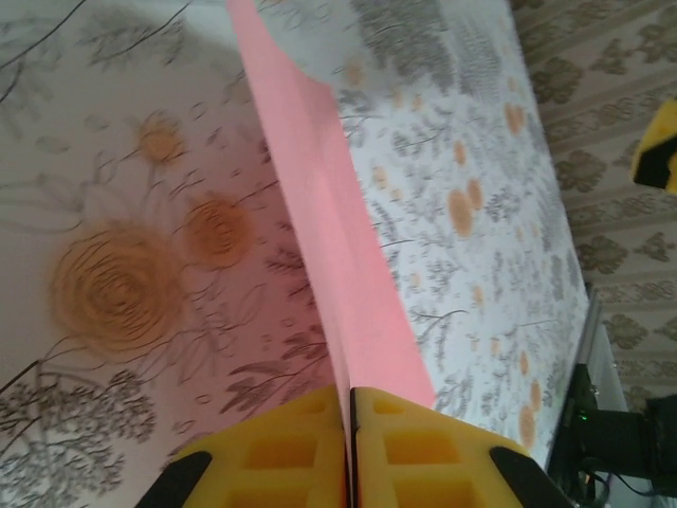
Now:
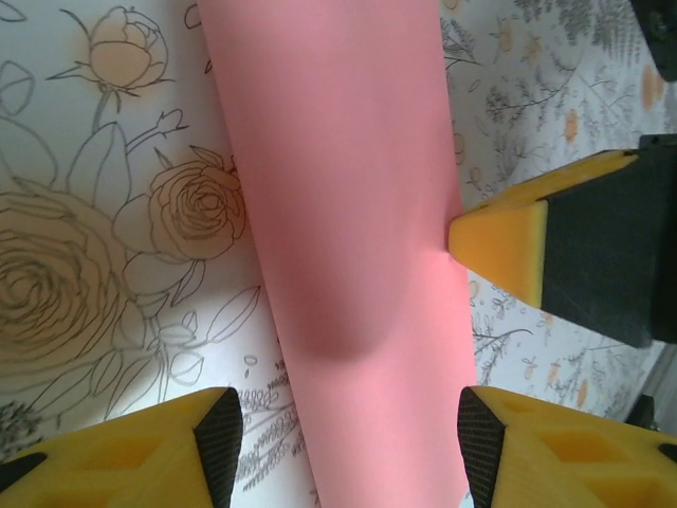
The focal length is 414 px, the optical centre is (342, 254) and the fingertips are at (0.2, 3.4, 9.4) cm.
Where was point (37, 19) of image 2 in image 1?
[113, 125]
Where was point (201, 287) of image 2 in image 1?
[226, 286]
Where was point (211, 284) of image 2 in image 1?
[232, 284]
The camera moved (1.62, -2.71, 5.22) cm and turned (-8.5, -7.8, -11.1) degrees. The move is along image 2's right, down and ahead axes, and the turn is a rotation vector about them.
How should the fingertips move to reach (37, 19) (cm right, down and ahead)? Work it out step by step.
In image 1: (113, 125)
Lens distortion: small
Corrected for the turn = (113, 125) rotated by (8.5, 7.8, 11.1) degrees = (204, 27)
Parallax in x = 204 - 37 = 167 px
Pixels from centre = 204 - 342 = -138 px
Depth = (focal length * move right - pixels from centre * move ahead) / parallax = (414 * 1.62 - (-138) * 5.22) / 167 = (670.68 - (-720.36)) / 167 = 1391.04 / 167 = 8.3 cm
Right of the camera = (x - centre x) * depth / focal length = (37 - 342) * 8.3 / 414 = -6.1 cm
Down from the camera = (y - centre y) * depth / focal length = (19 - 254) * 8.3 / 414 = -4.7 cm
From the fingertips = (right, down, depth) - fingertips = (-6.1, -4.7, 8.3) - (0.2, 3.4, 9.4) = (-6.3, -8.1, -1.1) cm
If I closed now, would that point be between the fingertips? no
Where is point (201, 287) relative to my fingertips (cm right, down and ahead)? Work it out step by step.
In image 1: (226, 286)
Lens distortion: small
Corrected for the turn = (226, 286) rotated by (8.5, 7.8, 11.1) degrees = (286, 208)
Parallax in x = 286 - 201 = 85 px
Pixels from centre = 286 - 342 = -56 px
Depth = (focal length * move right - pixels from centre * move ahead) / parallax = (414 * 1.62 - (-56) * 5.22) / 85 = (670.68 - (-292.32)) / 85 = 963 / 85 = 11.3 cm
Right of the camera = (x - centre x) * depth / focal length = (201 - 342) * 11.3 / 414 = -3.8 cm
Down from the camera = (y - centre y) * depth / focal length = (287 - 254) * 11.3 / 414 = 0.9 cm
From the fingertips = (right, down, depth) - fingertips = (-3.8, 0.9, 11.3) - (0.2, 3.4, 9.4) = (-4.0, -2.5, 1.9) cm
If I closed now, would that point be between the fingertips? no
